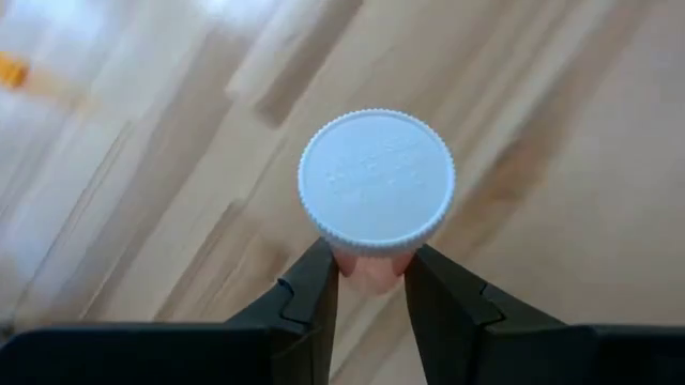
* **pixel (52,283) depth estimate:** 0.22 m.
* **pixel (291,310)/pixel (315,47) farther from lens:** Pixel (315,47).
* **pixel (184,50) camera distance:** 0.20 m.
* **pixel (316,364) depth value:** 0.06 m.
* **distance from camera to pixel (150,153):** 0.20 m.
